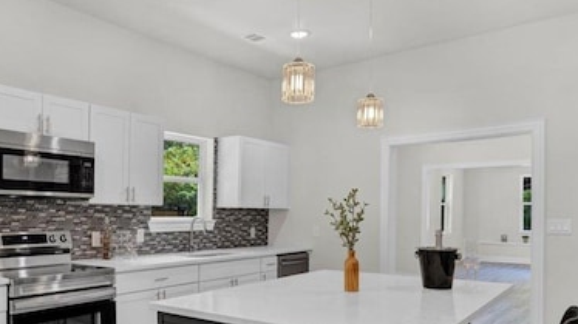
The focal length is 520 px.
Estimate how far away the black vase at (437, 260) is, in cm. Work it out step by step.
Edge pixels: (438, 229), (437, 290)
True span ≈ 30.9 cm
Span in the image = √((438 - 437)² + (290 - 229)²) = 61 px
Distance from the camera = focal length · true span / span in the image = 520 · 30.9 / 61 = 263.4 cm
